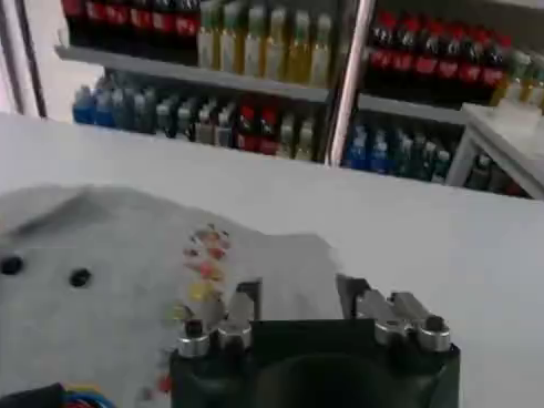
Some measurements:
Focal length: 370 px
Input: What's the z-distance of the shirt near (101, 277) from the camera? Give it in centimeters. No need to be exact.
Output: 28 centimeters
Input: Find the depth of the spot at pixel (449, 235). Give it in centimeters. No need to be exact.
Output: 39 centimeters
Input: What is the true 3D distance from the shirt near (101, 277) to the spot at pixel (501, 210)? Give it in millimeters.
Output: 462 millimeters
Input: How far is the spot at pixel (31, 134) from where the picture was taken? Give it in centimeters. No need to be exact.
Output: 47 centimeters
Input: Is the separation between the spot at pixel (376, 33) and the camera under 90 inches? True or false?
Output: True
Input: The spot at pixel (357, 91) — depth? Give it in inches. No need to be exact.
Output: 42 inches
